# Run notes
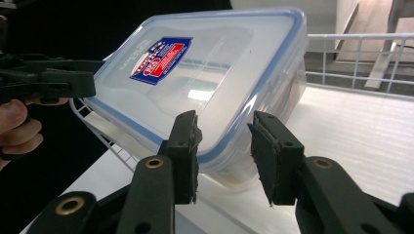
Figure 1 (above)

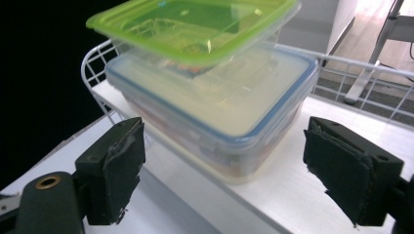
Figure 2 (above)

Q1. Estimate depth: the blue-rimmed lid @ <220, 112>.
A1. About 0.159 m

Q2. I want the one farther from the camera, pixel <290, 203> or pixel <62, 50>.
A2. Pixel <62, 50>

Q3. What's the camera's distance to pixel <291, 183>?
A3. About 0.180 m

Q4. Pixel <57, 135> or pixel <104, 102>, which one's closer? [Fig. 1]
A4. Pixel <104, 102>

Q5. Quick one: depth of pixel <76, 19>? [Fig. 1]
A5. About 0.960 m

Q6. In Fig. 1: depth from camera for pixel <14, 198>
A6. About 0.956 m

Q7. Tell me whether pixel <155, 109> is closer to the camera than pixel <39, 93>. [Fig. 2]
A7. Yes

